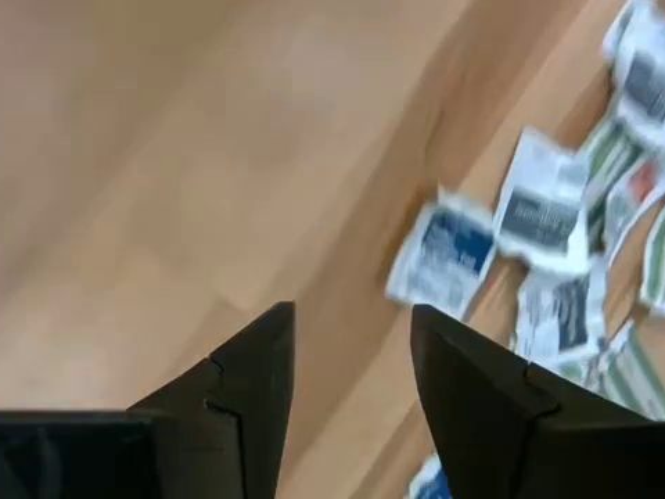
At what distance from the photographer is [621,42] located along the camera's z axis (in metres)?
0.207

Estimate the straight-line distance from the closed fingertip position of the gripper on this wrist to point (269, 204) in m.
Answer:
0.069

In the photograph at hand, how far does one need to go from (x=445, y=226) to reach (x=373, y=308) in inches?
1.78

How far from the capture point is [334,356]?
18.0cm

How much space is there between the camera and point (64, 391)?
0.471 ft

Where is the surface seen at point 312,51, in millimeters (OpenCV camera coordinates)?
(-7, -69, 157)

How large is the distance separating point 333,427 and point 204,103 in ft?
0.443

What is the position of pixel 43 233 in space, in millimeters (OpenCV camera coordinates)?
(-89, -5, 134)

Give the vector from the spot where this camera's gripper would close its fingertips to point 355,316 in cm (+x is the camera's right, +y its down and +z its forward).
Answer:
(0.3, 0.7, 7.1)

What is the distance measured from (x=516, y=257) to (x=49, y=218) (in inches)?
7.34

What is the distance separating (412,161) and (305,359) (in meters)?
0.089

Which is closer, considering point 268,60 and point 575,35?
point 268,60

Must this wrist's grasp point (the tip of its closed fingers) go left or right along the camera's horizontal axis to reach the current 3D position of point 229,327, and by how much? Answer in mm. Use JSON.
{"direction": "left", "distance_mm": 44}

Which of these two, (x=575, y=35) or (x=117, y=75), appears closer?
(x=117, y=75)

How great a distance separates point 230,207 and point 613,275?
196 mm

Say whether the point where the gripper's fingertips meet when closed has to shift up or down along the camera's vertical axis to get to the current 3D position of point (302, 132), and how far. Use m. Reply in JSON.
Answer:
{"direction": "up", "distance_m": 0.062}

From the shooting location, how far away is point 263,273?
16.3 centimetres

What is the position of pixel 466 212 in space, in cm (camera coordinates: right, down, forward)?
(5.6, -1.5, 19.2)

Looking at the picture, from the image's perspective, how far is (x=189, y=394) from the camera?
6.3cm

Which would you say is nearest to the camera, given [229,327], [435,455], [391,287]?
[229,327]

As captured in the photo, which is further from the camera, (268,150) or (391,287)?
(391,287)

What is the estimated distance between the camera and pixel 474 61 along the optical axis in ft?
0.601

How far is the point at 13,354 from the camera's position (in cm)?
13.6

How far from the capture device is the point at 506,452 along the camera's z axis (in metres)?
0.065

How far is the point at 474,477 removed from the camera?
0.247ft

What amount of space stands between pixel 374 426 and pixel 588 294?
126 mm

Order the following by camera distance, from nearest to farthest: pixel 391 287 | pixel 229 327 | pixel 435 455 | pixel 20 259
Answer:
pixel 20 259, pixel 229 327, pixel 391 287, pixel 435 455
